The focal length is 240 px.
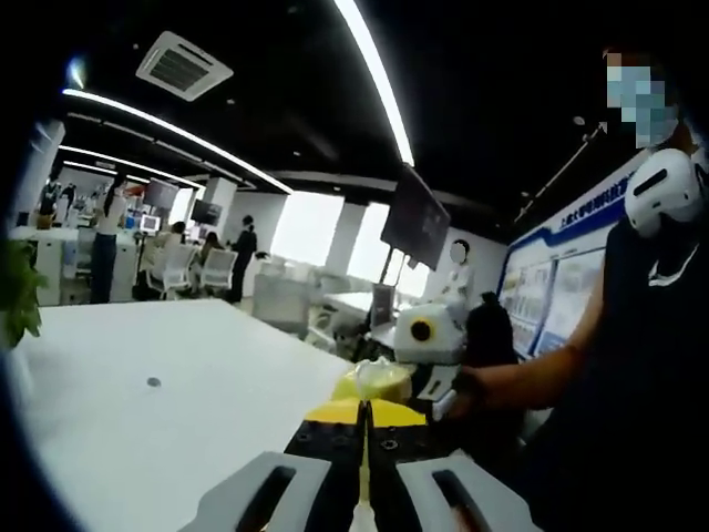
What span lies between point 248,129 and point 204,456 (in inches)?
159.85

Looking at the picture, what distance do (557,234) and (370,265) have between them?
142.82 inches

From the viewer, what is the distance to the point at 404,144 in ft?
6.697

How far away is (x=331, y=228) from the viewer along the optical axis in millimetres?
5123

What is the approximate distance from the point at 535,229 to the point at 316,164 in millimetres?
3969

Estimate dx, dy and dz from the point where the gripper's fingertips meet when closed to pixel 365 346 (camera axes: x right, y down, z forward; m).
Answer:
(-0.005, 0.219, 0.964)

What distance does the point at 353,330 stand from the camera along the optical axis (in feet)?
7.865

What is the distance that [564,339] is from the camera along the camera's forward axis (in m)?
1.360

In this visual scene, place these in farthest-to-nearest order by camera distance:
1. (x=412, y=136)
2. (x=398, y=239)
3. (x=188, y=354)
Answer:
(x=412, y=136) → (x=398, y=239) → (x=188, y=354)

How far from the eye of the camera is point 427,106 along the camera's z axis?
68.78 inches

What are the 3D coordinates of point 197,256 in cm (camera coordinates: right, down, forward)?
(-242.5, -46.9, 271.2)

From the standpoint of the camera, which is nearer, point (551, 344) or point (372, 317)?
point (372, 317)

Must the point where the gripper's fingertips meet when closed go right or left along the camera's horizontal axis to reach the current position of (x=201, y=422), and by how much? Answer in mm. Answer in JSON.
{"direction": "left", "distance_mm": 346}

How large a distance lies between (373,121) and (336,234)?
9.841 feet

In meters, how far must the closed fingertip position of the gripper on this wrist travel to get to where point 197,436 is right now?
0.445

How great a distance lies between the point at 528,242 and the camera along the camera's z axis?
2.945m

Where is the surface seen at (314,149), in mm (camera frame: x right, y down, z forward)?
(-869, -2311, 3310)

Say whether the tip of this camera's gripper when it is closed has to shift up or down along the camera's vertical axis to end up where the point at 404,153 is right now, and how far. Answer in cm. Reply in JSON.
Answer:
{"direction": "up", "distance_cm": 152.9}

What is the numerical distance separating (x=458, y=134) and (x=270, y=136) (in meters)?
2.834

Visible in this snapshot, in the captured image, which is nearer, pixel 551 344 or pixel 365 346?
pixel 365 346

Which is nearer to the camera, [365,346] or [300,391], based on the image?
[300,391]

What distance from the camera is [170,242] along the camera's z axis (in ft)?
6.185

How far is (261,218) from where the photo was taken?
535.5 cm

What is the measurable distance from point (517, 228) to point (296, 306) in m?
3.852

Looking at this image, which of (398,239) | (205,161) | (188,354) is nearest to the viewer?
(188,354)

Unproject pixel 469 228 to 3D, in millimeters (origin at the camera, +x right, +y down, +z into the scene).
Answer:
(2052, -1207, 4285)

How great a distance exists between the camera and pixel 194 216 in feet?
8.610
